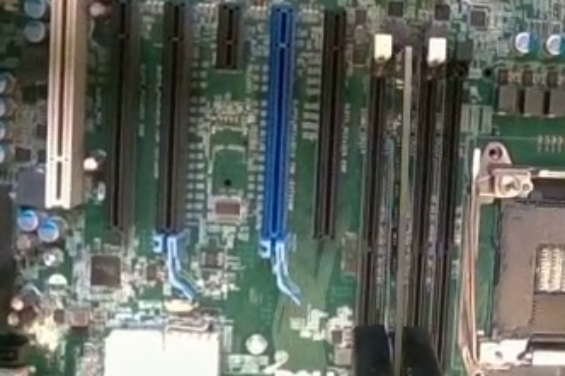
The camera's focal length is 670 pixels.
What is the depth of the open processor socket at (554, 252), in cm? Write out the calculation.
Real size: about 8.2 cm
Edge pixels: (547, 367), (559, 170)
Apparent size = sqrt((559 - 547)^2 + (367 - 170)^2) = 197 px
Distance = focal length * real size / apparent size = 670 * 8.2 / 197 = 27.9 cm
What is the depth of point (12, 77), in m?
0.262
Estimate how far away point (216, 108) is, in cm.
26.8
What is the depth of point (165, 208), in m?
0.261
